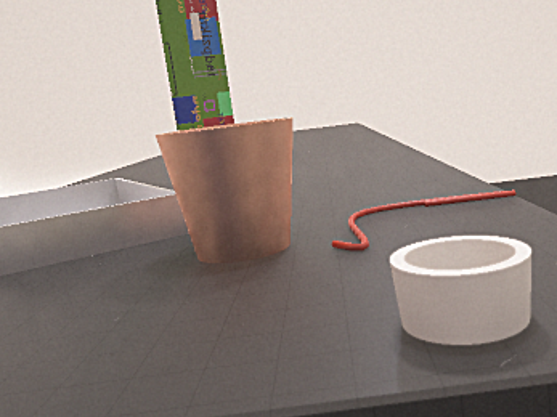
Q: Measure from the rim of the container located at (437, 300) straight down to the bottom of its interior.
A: 2 centimeters.
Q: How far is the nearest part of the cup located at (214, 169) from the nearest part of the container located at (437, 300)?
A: 12 centimeters.
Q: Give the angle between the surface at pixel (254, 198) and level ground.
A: 81°.
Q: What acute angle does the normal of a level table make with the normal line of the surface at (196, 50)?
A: 90°.
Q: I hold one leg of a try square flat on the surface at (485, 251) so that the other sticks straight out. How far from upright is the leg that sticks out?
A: 87°.
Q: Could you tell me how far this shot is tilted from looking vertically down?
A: 80°.
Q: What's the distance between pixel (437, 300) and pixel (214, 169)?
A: 17 centimeters.
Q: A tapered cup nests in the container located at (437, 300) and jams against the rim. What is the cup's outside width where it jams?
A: 4 centimeters.
